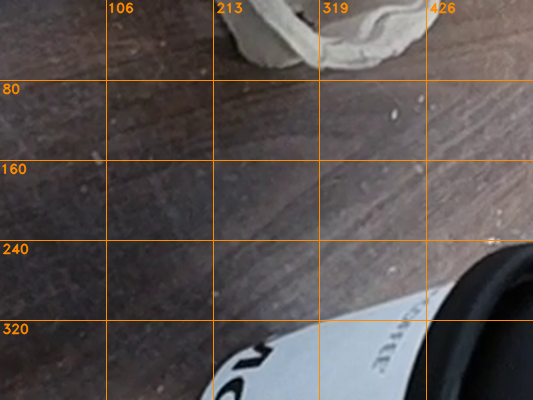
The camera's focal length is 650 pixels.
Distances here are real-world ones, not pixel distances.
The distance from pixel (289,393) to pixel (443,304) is 48 mm.
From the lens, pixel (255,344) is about 204 mm away.
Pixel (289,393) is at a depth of 140 mm.
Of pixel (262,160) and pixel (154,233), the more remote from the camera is pixel (262,160).
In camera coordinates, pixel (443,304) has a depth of 109 mm.
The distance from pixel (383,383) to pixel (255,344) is 98 mm.
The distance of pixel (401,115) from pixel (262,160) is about 78 mm.
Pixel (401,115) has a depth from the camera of 271 mm.
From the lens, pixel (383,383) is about 110 mm away.
